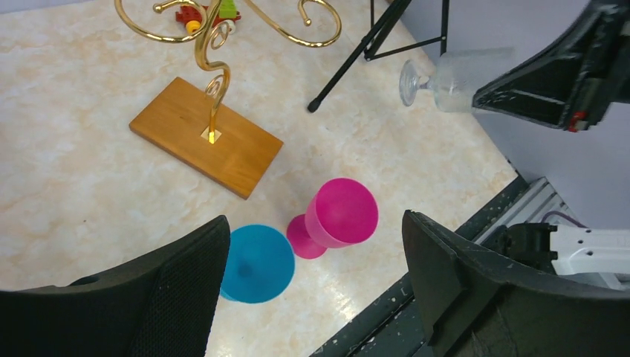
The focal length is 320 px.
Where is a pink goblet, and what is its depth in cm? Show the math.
Location: (340, 212)
Edges: (317, 192), (344, 246)
Span in the image = sqrt((344 - 317)**2 + (246 - 192)**2) = 60 px
True span ~ 7.3 cm
Distance from the camera = focal length * true span / span in the image = 320 * 7.3 / 60 = 38.9 cm
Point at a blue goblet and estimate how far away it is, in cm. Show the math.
Location: (256, 262)
Edges: (252, 304), (267, 226)
Span in the image = sqrt((267 - 252)**2 + (304 - 226)**2) = 79 px
True span ~ 8.1 cm
Distance from the camera = focal length * true span / span in the image = 320 * 8.1 / 79 = 32.8 cm
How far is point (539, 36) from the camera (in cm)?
65.8
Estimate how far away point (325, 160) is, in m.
0.599
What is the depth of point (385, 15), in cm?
53.8
